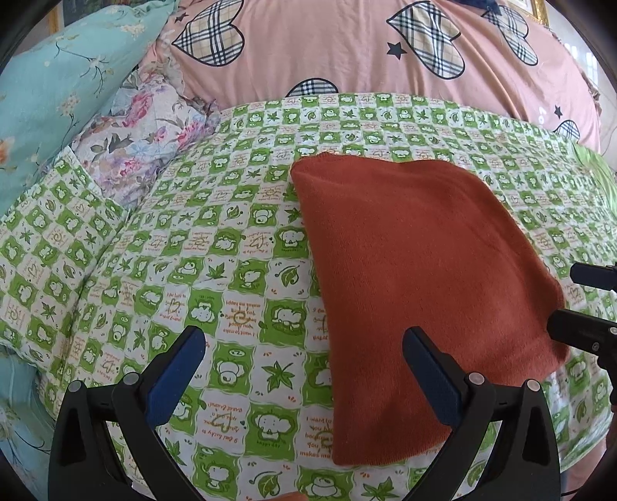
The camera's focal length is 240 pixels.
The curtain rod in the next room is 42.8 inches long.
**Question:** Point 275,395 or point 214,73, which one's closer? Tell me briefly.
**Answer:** Between point 275,395 and point 214,73, the nearer to the camera turns out to be point 275,395.

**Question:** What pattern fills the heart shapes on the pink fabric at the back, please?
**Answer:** A plaid check

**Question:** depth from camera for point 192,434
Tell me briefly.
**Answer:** The camera is separated from point 192,434 by 5.5 inches.

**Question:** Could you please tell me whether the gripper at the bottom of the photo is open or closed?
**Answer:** It is open

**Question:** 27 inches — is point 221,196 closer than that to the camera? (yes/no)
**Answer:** Yes

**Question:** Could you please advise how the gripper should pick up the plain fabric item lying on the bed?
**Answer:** Pinch a raised fold or an edge gently and lift slowly so that the bedsheet underneath isn't caught.

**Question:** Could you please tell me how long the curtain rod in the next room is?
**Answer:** 42.8 inches

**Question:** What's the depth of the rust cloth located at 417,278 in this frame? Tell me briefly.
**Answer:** Measured from the camera, the rust cloth located at 417,278 is 6.7 inches away.

